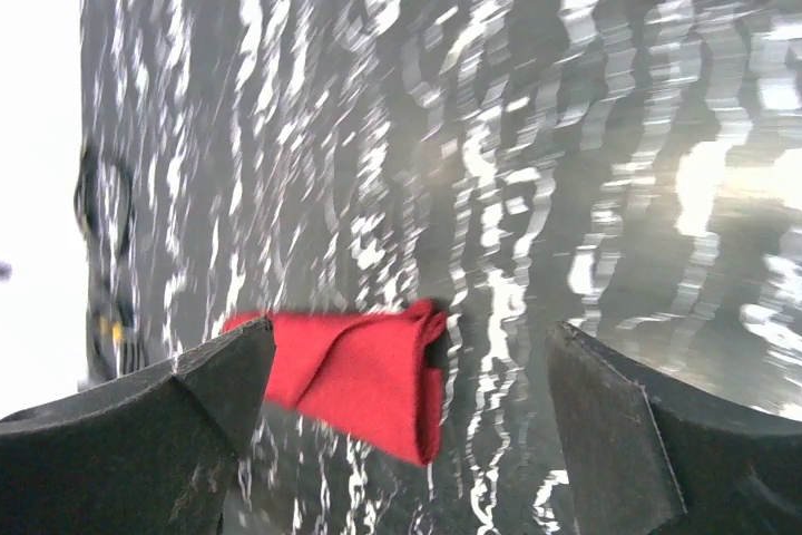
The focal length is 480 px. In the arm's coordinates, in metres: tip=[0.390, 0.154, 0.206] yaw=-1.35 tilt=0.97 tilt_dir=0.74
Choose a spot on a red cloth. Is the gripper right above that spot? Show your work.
Red cloth: pixel (352, 378)
Going straight down, the gripper lands at: (591, 281)
Offset right in the picture ~ -0.179 m
Offset up in the picture ~ -0.085 m
Picture right, in the arm's axes = (cos(yaw), sin(yaw)) = (cos(-1.35), sin(-1.35)) = (0.219, -0.976)
Picture up, in the arm's axes = (-sin(yaw), cos(yaw)) = (0.976, 0.219)
Move = offset right * picture right + offset up * picture up = -0.179 * (0.219, -0.976) + (-0.085) * (0.976, 0.219) = (-0.122, 0.156) m
Target = tip + move = (0.390, 0.154) + (-0.122, 0.156) = (0.268, 0.310) m
Length of the move = sqrt((-0.122)**2 + 0.156**2) = 0.198 m
Lined up (within 0.02 m)? 0.198 >= 0.02, so no
